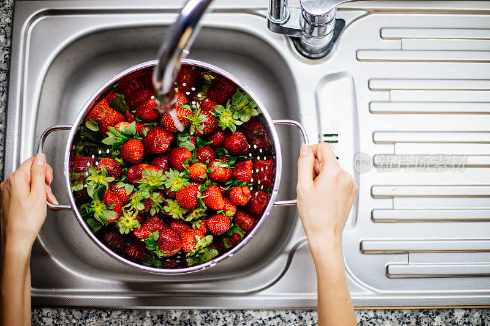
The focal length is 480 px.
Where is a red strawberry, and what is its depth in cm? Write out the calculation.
Pixel: (105, 116)
Edges: (90, 111), (124, 120)
Span in the image = sqrt((124 - 90)**2 + (120 - 111)**2) = 35 px
Physical span ~ 4.4 cm
Depth = focal length * physical span / span in the image = 480 * 4.4 / 35 = 60.3 cm
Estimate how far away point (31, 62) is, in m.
0.641
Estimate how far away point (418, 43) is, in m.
0.654
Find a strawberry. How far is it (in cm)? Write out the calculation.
Pixel: (257, 137)
Edges: (249, 120), (265, 155)
Span in the image = sqrt((265 - 249)**2 + (155 - 120)**2) = 38 px
Physical span ~ 4.9 cm
Depth = focal length * physical span / span in the image = 480 * 4.9 / 38 = 61.9 cm
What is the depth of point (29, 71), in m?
0.640
